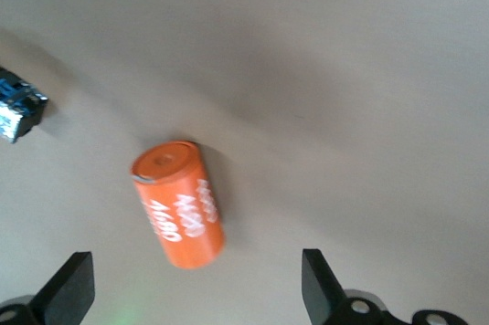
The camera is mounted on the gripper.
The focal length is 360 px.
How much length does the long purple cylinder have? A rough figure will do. I can't answer that: there isn't a long purple cylinder in the photo.
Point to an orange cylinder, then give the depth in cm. <181, 203>, 22 cm
